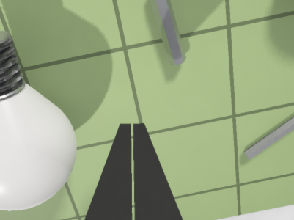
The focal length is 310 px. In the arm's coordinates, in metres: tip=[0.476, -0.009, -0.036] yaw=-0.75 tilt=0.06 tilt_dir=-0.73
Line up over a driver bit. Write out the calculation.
Driver bit: at (167, 25)
Spot straight below the gripper: (127, 93)
Offset right in the image ≈ 0.021 m
Offset up in the image ≈ 0.043 m
Image right, in the arm's axes = (cos(yaw), sin(yaw)) = (cos(-0.75), sin(-0.75)) = (0.732, -0.682)
Image up, in the arm's axes = (-sin(yaw), cos(yaw)) = (0.682, 0.732)
Move = offset right × image right + offset up × image up = 0.021 × (0.732, -0.682) + 0.043 × (0.682, 0.732) = (0.045, 0.017) m
Goal = tip + move = (0.476, -0.009) + (0.045, 0.017) = (0.521, 0.008) m
Length of the move = √(0.045² + 0.017²) = 0.048 m
Lined up already (within 0.02 m)? 0.048 ≥ 0.02, so no
